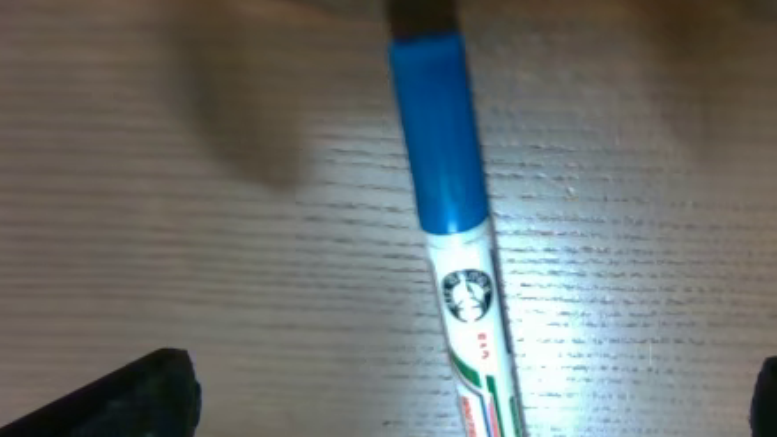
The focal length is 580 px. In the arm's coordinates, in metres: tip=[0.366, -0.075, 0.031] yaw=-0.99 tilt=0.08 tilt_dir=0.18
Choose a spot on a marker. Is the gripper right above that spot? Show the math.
Marker: at (427, 50)
Going straight down, the gripper lands at: (461, 289)
Error right in the picture ≈ -0.007 m
Error up in the picture ≈ 0.050 m
Picture right, in the arm's axes = (cos(yaw), sin(yaw)) = (cos(-0.99), sin(-0.99)) = (0.549, -0.836)
Picture up, in the arm's axes = (-sin(yaw), cos(yaw)) = (0.836, 0.549)
Move = error right · picture right + error up · picture up = -0.007 · (0.549, -0.836) + 0.050 · (0.836, 0.549) = (0.038, 0.033) m
New position = tip + move = (0.366, -0.075) + (0.038, 0.033) = (0.404, -0.042) m
Length of the move = √(0.038² + 0.033²) = 0.050 m
Lined up (within 0.02 m)? 0.050 ≥ 0.02, so no
